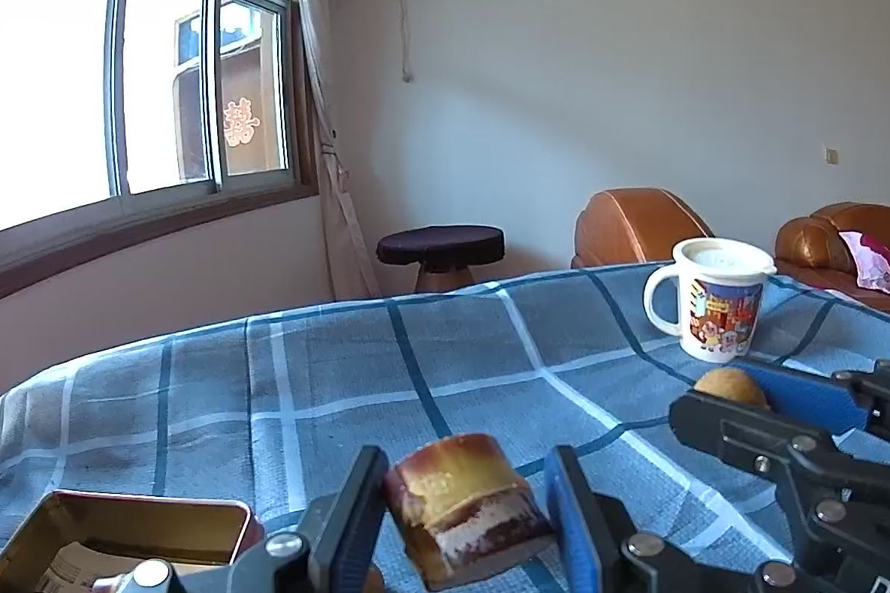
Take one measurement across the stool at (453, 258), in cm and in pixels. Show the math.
Actual span: about 56.0 cm
Opposite edges: (380, 261), (504, 256)
Apparent span = sqrt((504 - 380)^2 + (261 - 256)^2) = 124 px
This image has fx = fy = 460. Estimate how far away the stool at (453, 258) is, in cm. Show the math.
Depth = focal length * actual span / apparent span = 460 * 56.0 / 124 = 207.7 cm
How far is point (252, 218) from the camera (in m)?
1.681
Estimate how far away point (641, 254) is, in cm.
120.3
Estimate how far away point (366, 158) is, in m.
2.376
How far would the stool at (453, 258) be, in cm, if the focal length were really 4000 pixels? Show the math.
Depth = focal length * actual span / apparent span = 4000 * 56.0 / 124 = 1806.5 cm
